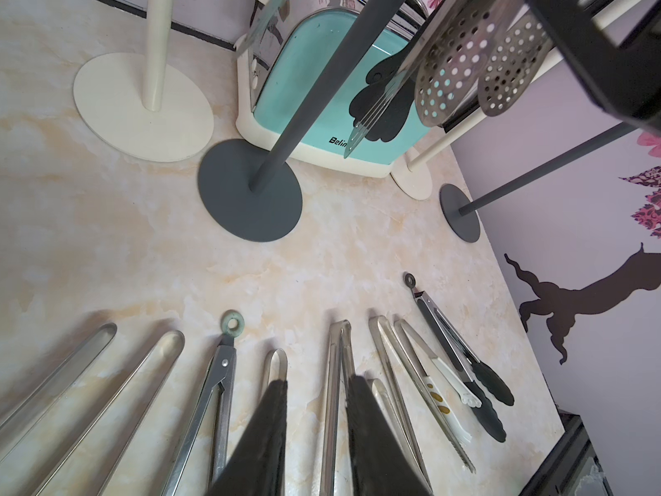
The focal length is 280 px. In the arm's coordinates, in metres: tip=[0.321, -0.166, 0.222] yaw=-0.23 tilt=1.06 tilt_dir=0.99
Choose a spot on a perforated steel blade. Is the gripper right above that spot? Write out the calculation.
Perforated steel blade: pixel (456, 59)
Going straight down, the gripper lands at: (200, 395)
Gap right in the picture ~ 0.050 m
Gap up in the picture ~ 0.143 m
Picture right, in the arm's axes = (cos(yaw), sin(yaw)) = (cos(-0.23), sin(-0.23)) = (0.974, -0.228)
Picture up, in the arm's axes = (-sin(yaw), cos(yaw)) = (0.228, 0.974)
Move = gap right * picture right + gap up * picture up = 0.050 * (0.974, -0.228) + 0.143 * (0.228, 0.974) = (0.081, 0.128) m
New position = tip + move = (0.321, -0.166) + (0.081, 0.128) = (0.402, -0.038) m
Length of the move = sqrt(0.081**2 + 0.128**2) = 0.151 m
Lined up (within 0.02 m)? 0.151 >= 0.02, so no
